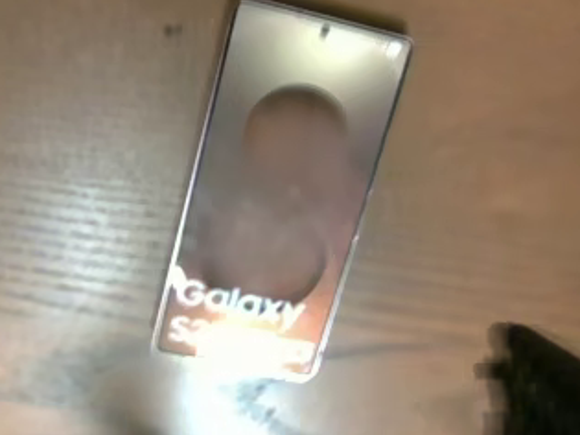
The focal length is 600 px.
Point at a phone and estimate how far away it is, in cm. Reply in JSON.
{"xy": [312, 67], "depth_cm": 24.7}
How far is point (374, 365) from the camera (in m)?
0.296
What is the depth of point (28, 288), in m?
0.265
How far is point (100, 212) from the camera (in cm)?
26.0
